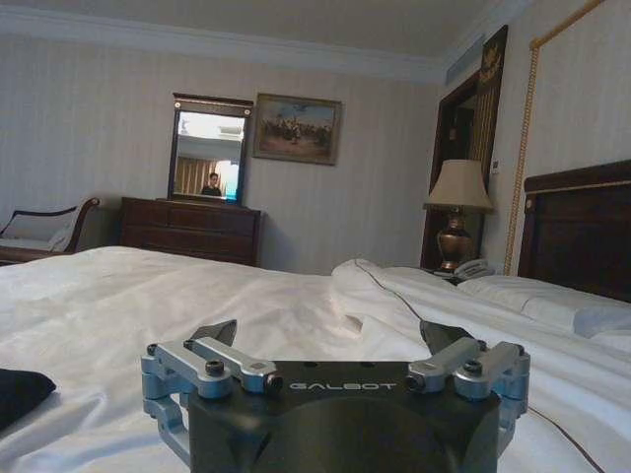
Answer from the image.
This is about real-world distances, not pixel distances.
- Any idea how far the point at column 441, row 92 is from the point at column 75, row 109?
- About 3.47 meters.
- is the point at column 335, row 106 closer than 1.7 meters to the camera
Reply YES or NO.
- NO.
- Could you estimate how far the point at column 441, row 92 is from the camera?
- About 3.69 meters.
